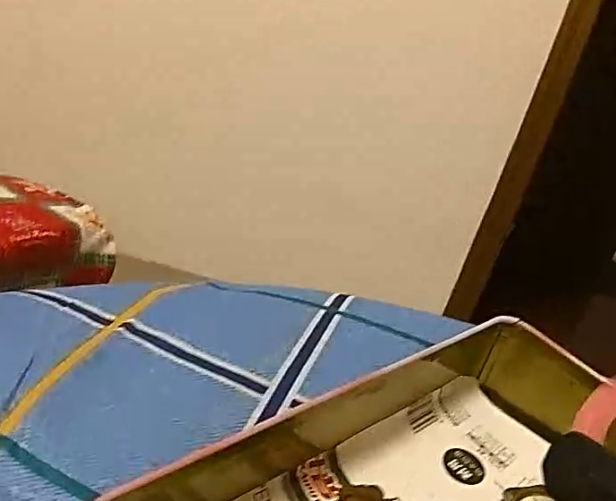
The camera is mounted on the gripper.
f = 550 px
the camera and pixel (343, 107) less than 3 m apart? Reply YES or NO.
YES
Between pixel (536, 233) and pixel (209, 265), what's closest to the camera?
Out of pixel (536, 233) and pixel (209, 265), closest to the camera is pixel (209, 265).
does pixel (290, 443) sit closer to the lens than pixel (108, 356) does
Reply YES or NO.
YES
